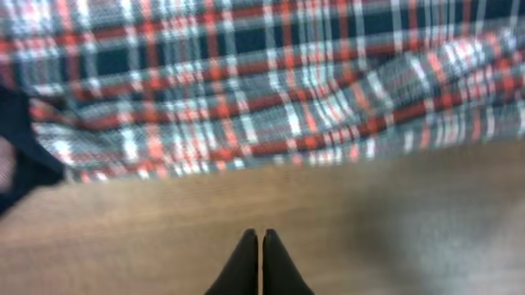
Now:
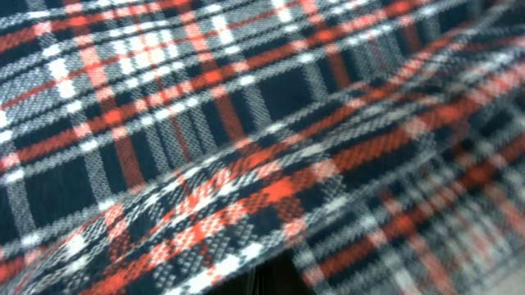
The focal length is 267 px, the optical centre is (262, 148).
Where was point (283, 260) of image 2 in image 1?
on the gripper
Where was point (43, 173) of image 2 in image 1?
[369, 14]
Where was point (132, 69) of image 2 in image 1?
out of view
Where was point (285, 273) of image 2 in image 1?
on the gripper
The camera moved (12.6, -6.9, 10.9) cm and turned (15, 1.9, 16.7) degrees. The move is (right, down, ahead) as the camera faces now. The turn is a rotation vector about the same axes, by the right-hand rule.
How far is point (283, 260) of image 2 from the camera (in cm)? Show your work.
Match in image 1: it moves with the camera, so can't triangulate
Depth by eye: about 6.9 cm
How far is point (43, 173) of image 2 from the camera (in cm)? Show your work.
Match in image 1: (369, 14)
Lens distortion: small
Corrected for the turn = (369, 14) rotated by (-15, -1.9, -16.7) degrees = (320, 73)
Parallax in x = 320 - 43 = 277 px
Pixels from centre = 320 - 262 = 58 px
Depth = (focal length * move right - pixels from centre * move ahead) / parallax = (267 * 12.6 - 58 * 10.9) / 277 = (3364.2 - 632.2) / 277 = 2732 / 277 = 9.9 cm
